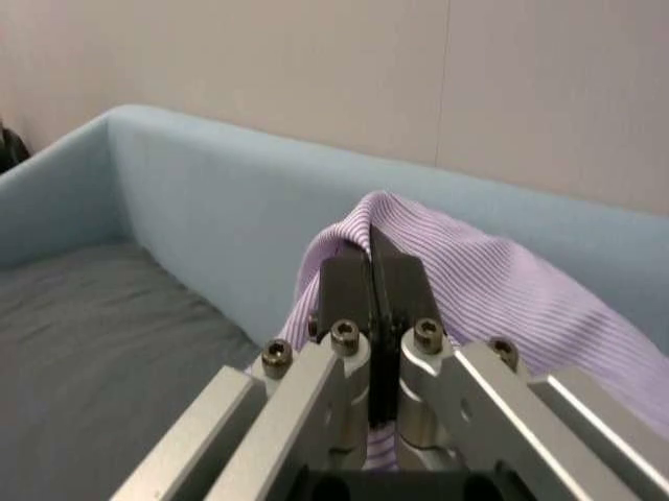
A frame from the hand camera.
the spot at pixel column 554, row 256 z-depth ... 41.6cm
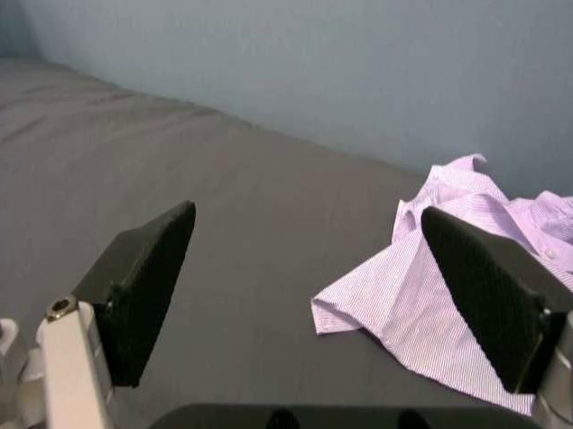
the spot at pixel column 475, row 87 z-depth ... 62.6cm
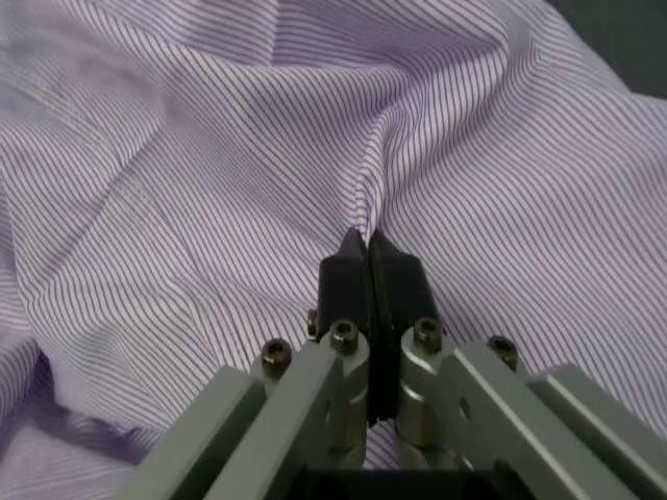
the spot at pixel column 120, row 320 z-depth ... 15.7cm
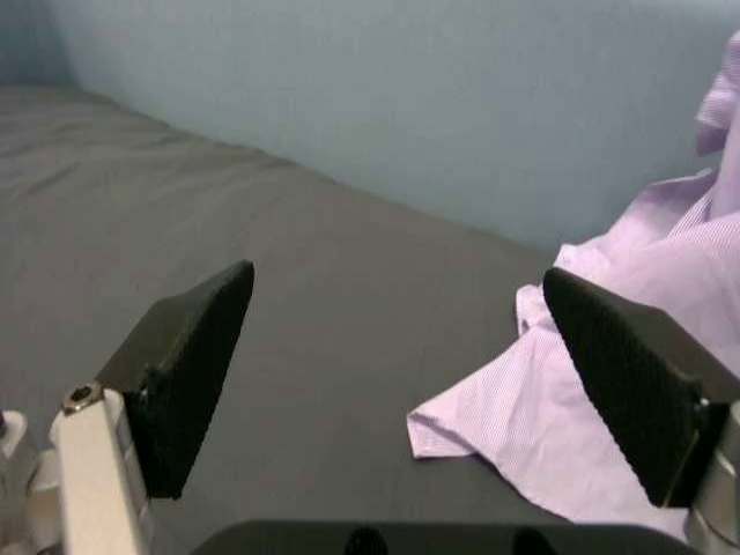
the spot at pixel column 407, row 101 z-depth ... 70.0cm
